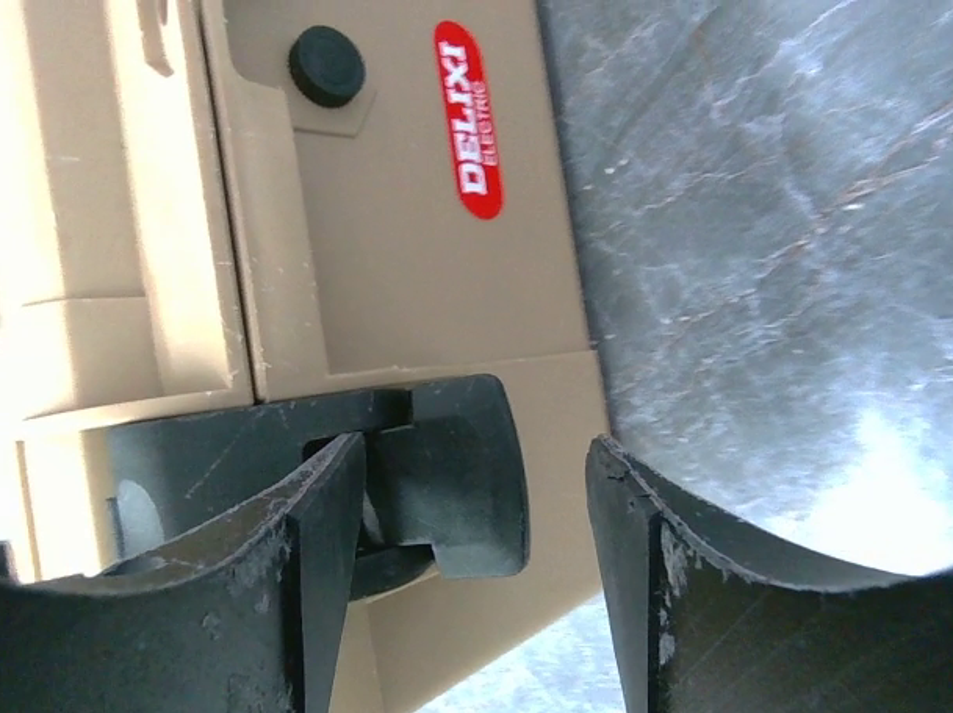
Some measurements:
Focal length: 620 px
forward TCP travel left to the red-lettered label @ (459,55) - 6.6 in
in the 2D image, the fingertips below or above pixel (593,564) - above
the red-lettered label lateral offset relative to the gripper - left 0.2 in
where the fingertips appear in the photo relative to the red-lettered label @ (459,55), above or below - below
